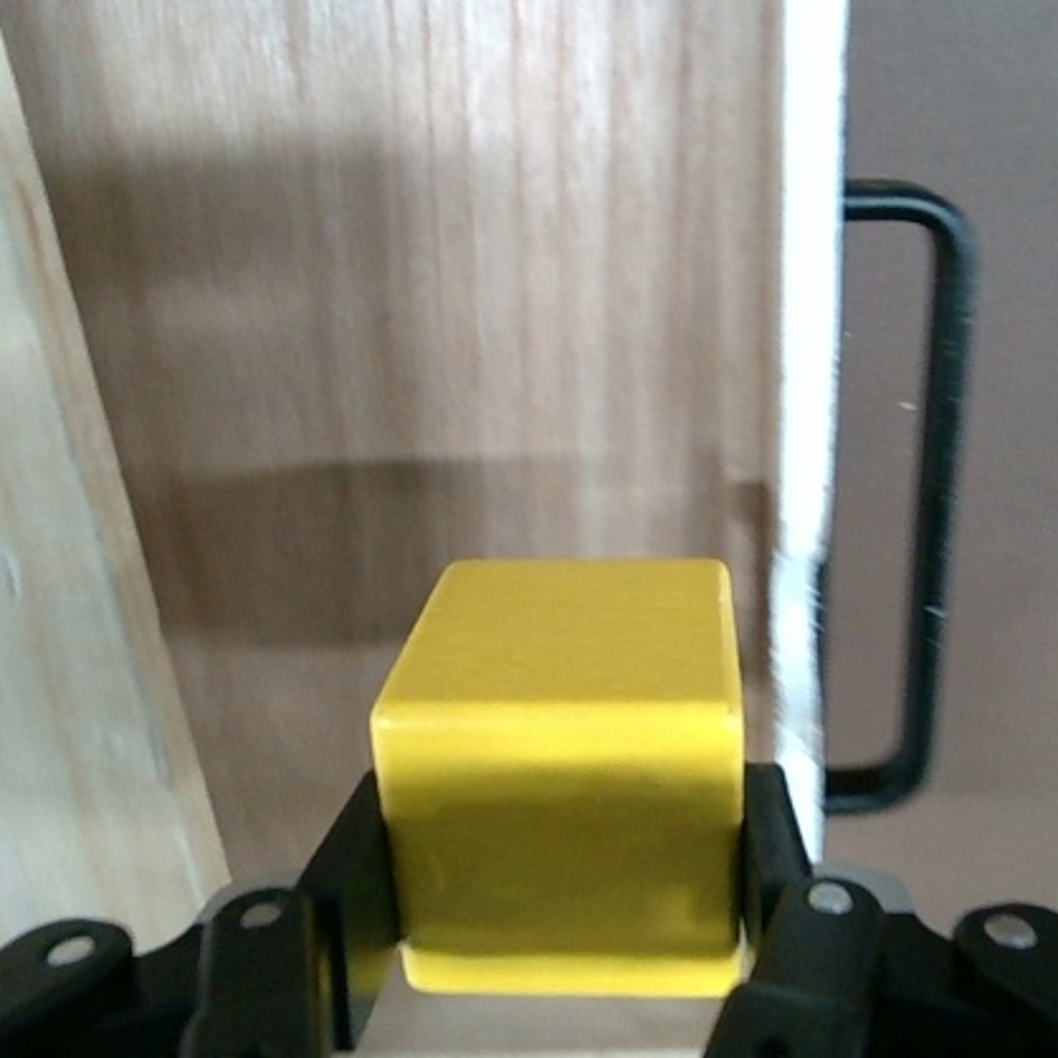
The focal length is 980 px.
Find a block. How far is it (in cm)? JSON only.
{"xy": [560, 773], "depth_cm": 12.8}
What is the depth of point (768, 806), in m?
0.142
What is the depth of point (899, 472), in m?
0.387
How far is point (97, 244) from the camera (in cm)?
26.1
